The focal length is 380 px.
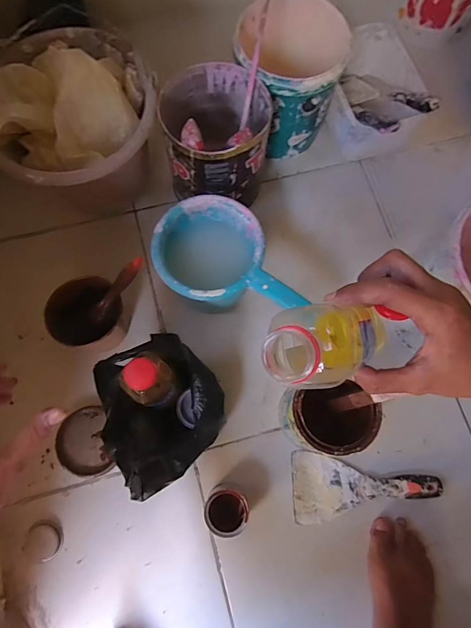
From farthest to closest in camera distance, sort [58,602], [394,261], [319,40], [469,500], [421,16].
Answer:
[421,16] → [319,40] → [469,500] → [58,602] → [394,261]

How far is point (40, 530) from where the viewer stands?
494 millimetres

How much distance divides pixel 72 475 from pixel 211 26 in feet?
3.19

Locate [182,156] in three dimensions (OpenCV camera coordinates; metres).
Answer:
(-0.071, -0.210, 0.517)

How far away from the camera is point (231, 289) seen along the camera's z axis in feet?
1.56

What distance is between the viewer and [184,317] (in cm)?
59.2

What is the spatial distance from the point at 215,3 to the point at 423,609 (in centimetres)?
116.6

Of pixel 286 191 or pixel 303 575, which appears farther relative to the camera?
pixel 286 191

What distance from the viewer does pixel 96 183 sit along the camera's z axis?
0.64 m

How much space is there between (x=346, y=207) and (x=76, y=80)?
1.438ft

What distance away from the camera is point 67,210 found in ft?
2.12

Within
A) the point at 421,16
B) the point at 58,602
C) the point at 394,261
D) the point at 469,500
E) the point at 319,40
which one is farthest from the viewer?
the point at 421,16

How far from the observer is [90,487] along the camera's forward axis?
20.29 inches

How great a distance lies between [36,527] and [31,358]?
23.9cm

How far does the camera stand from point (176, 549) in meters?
0.50

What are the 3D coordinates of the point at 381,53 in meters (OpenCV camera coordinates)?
(0.256, -0.456, 0.693)

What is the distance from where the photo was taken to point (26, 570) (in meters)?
0.48

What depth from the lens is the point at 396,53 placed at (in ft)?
2.19

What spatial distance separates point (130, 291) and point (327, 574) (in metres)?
0.50

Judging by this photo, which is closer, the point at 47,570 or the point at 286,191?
the point at 47,570

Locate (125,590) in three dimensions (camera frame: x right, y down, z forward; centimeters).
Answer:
(-14.6, 36.7, 48.1)

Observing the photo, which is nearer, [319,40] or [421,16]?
[319,40]

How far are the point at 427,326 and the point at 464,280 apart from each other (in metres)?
0.20
